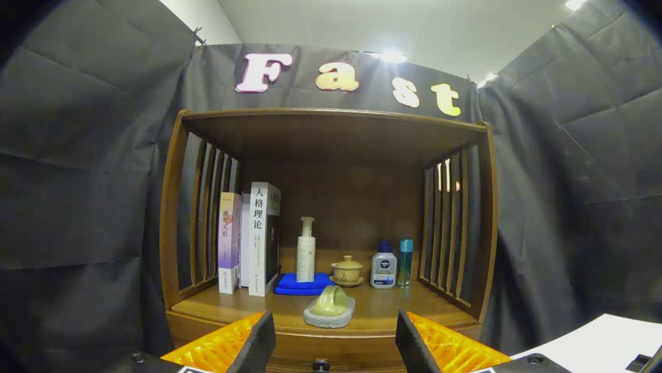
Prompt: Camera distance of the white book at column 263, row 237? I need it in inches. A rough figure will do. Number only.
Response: 20

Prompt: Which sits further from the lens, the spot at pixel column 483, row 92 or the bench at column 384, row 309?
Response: spot at pixel column 483, row 92

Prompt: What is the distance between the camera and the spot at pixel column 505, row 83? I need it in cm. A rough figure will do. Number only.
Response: 116

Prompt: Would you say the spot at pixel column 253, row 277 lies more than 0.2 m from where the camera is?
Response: yes

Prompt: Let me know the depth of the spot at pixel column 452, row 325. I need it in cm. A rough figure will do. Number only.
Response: 34

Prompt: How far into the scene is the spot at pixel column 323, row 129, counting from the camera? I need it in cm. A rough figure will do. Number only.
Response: 46

